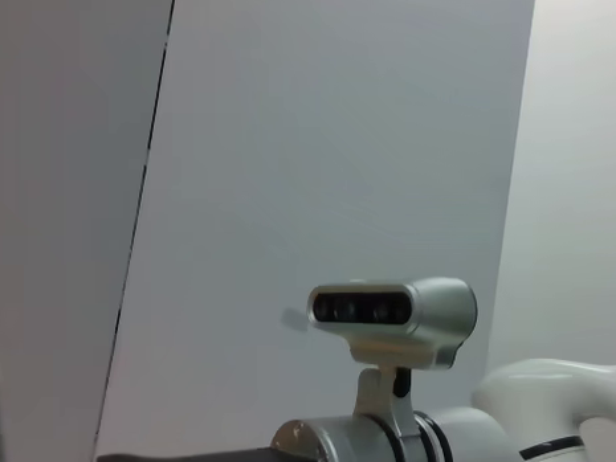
The spot at pixel [192, 236] sits 91 cm from the camera.
Between the spot at pixel [284, 56] and the spot at pixel [61, 306], the one that lies farther from the camera is the spot at pixel [284, 56].
Along the camera's viewing axis, the spot at pixel [66, 405] is 82 cm out.
The distance of the spot at pixel [424, 53] from the spot at pixel [284, 56] is about 16 cm.
